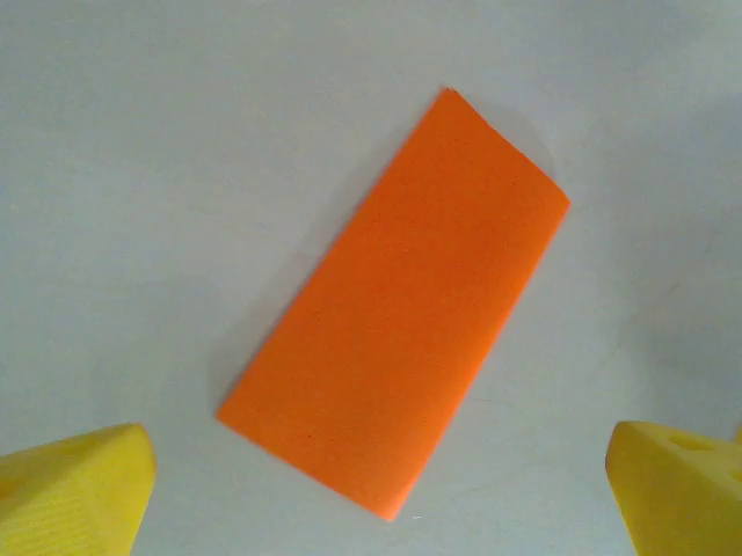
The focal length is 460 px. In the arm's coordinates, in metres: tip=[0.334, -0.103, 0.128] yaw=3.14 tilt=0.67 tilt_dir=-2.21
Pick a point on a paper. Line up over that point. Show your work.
Paper: pixel (400, 301)
Where the gripper would land: (269, 377)
Gap right in the image ≈ 0.063 m
Gap up in the image ≈ 0.032 m
Image right, in the arm's axes = (cos(yaw), sin(yaw)) = (cos(3.14), sin(3.14)) = (-1.000, 0.002)
Image up, in the arm's axes = (-sin(yaw), cos(yaw)) = (-0.002, -1.000)
Move = gap right × image right + gap up × image up = 0.063 × (-1.000, 0.002) + 0.032 × (-0.002, -1.000) = (-0.063, -0.032) m
Goal = tip + move = (0.334, -0.103) + (-0.063, -0.032) = (0.271, -0.135) m
Distance to move = √((-0.063)² + (-0.032)²) = 0.071 m
Lined up already (within 0.02 m)? 0.071 ≥ 0.02, so no
